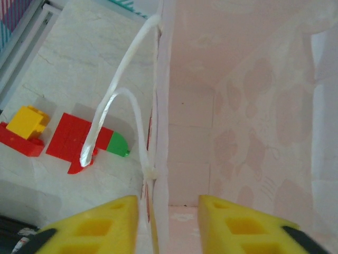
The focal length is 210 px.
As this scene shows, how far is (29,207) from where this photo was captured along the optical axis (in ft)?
1.00

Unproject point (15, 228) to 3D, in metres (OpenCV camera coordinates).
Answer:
(-0.194, 0.130, 0.264)

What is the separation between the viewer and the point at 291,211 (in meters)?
0.17

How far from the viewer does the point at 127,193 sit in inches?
13.07

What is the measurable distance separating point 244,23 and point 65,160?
30.4cm

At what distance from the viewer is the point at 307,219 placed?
0.491 ft

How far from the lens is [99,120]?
0.33 metres

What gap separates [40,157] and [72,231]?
0.30 meters

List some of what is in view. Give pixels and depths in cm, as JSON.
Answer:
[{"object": "red-and-white paper bag", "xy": [238, 105], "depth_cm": 26.6}]

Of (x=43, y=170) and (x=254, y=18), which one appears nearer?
(x=254, y=18)

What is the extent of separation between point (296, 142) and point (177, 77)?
0.19 metres

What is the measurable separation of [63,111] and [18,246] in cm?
18.8

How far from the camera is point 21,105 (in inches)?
12.66

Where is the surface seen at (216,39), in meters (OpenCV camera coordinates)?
(0.054, -0.095, 0.223)

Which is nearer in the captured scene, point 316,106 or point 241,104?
point 316,106

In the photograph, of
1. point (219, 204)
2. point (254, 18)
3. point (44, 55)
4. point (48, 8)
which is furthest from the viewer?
point (48, 8)

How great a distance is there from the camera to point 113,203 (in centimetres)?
8.0

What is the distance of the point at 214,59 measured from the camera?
261 mm
